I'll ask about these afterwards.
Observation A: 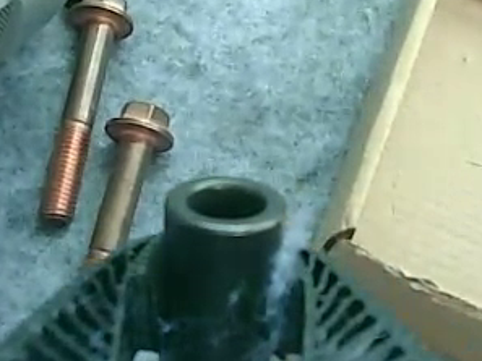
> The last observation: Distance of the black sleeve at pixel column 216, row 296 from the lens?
Roughly 10.8 cm from the viewpoint.
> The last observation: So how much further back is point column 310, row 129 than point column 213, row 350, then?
About 12.3 cm further away.
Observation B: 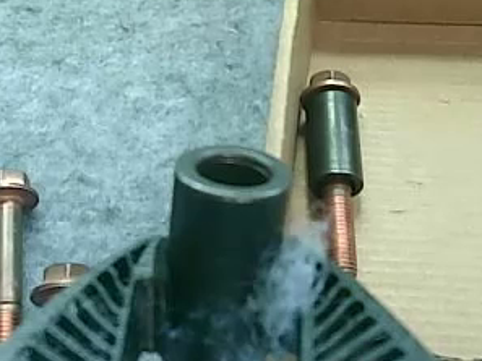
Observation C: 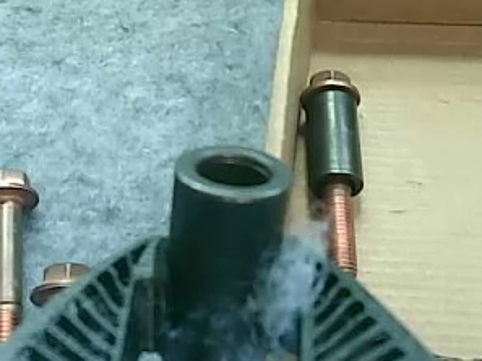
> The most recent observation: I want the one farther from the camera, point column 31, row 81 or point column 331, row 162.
It's point column 31, row 81.
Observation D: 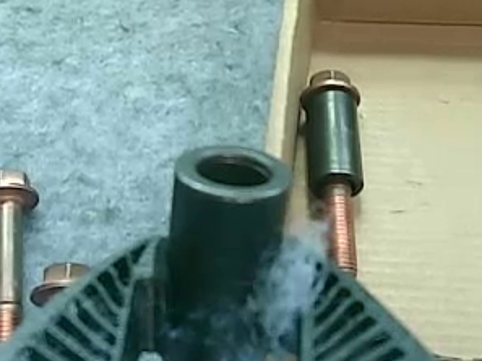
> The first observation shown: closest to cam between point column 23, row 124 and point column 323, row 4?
That's point column 23, row 124.
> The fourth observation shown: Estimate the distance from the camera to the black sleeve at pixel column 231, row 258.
10.8 cm.
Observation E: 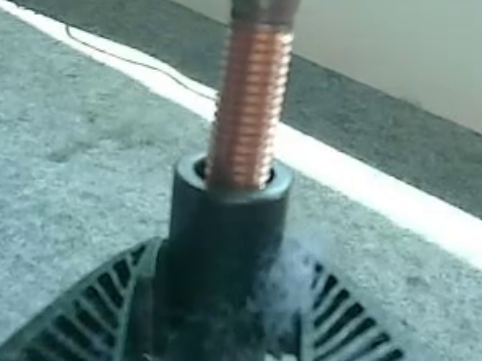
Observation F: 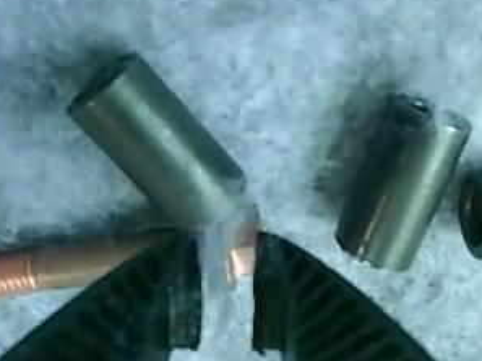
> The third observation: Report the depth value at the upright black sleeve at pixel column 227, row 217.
It's about 10.5 cm away.
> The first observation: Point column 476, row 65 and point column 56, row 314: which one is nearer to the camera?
Point column 56, row 314 is nearer.
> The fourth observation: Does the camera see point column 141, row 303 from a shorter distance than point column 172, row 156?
Yep.
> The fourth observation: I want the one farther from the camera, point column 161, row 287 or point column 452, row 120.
Point column 452, row 120 sits farther back.
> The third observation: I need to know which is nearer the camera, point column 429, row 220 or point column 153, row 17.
Point column 429, row 220.
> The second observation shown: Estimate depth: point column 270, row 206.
The depth is 10.9 cm.
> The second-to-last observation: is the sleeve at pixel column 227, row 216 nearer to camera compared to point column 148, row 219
Yep.
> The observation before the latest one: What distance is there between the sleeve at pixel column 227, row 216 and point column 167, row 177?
Approximately 28.2 cm.
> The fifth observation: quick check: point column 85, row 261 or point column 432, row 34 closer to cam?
point column 85, row 261
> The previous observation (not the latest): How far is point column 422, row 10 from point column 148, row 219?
I'd say 24.8 cm.
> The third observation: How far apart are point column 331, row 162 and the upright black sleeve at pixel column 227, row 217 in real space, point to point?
Straight line: 13.1 cm.
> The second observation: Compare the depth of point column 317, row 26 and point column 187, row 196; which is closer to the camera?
Point column 187, row 196 is closer.
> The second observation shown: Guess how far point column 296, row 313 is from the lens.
Close to 11.1 cm.
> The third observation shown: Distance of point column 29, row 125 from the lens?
The depth is 27.0 cm.
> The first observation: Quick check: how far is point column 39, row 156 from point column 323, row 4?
It's about 11.2 cm.
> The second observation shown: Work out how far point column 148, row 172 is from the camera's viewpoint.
Approximately 25.6 cm.
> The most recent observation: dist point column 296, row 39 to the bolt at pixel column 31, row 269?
That's roughly 7.2 cm.
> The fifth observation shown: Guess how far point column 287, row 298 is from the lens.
Close to 10.9 cm.
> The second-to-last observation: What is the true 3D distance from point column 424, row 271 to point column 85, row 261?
Roughly 15.9 cm.
